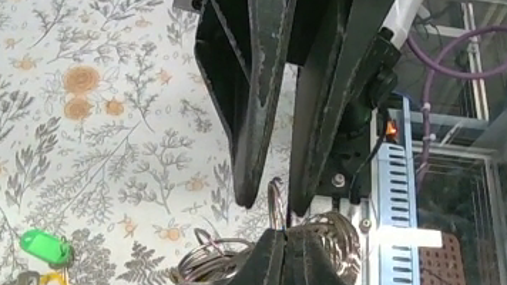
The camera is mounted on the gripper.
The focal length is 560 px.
Swinging the camera left or right: which one points it more at the green-tagged key located at (37,242)? left
Sideways bump of the green-tagged key located at (37,242) with the gripper: trailing edge is right or left, camera view? right
